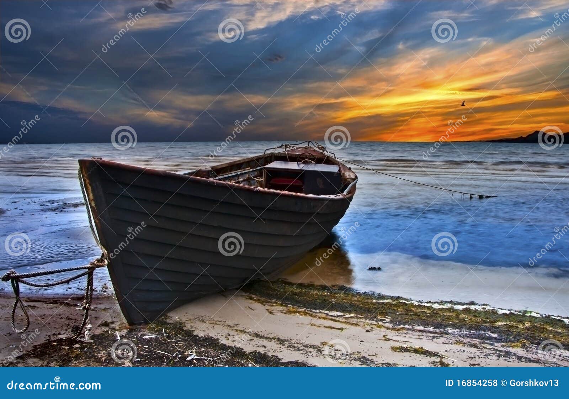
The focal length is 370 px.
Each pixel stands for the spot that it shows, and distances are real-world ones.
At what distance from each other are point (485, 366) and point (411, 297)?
7.00ft

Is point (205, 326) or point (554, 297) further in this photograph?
point (554, 297)

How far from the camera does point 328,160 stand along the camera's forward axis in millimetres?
10328

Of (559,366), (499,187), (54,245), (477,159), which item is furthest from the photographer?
(477,159)

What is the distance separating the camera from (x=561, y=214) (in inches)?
469

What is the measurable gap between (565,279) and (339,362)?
5.09 metres

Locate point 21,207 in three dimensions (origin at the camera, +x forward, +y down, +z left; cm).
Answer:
(1130, 25, 799)

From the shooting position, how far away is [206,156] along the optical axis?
4066cm

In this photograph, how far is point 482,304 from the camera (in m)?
5.33

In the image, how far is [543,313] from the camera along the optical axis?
500 centimetres

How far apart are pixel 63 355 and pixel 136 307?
0.81 meters

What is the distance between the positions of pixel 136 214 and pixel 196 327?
55.0 inches

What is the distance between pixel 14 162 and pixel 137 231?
1349 inches

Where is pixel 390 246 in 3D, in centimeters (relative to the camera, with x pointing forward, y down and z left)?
(845, 107, -241)

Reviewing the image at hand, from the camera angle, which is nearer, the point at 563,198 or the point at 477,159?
the point at 563,198

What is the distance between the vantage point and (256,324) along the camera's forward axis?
13.9ft

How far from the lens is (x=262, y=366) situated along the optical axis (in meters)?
3.42

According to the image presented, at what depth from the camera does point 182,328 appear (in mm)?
4082

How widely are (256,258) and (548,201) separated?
13904mm

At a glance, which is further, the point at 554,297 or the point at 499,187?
the point at 499,187

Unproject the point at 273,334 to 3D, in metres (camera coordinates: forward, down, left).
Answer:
(4.00, 1.45, 0.12)

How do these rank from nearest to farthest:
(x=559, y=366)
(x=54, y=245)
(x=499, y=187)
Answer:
(x=559, y=366) < (x=54, y=245) < (x=499, y=187)

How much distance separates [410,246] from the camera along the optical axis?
8.46m
